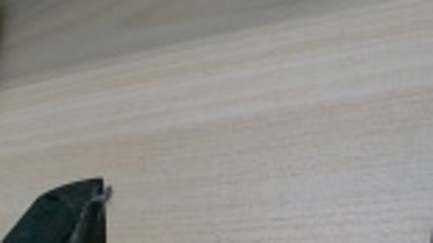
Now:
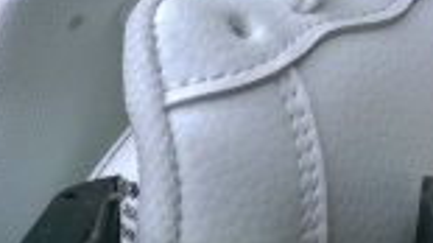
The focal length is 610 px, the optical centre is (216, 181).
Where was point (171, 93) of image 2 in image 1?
out of view
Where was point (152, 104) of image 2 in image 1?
out of view
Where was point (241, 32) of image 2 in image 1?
out of view
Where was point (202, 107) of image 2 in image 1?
out of view
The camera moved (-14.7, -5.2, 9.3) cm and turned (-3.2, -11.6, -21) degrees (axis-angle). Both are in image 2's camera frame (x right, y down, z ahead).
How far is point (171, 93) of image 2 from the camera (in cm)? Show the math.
Match in image 1: out of view, so can't triangulate
Depth ≈ 8.4 cm
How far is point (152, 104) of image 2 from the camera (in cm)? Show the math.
Match in image 1: out of view, so can't triangulate
Depth ≈ 8.3 cm
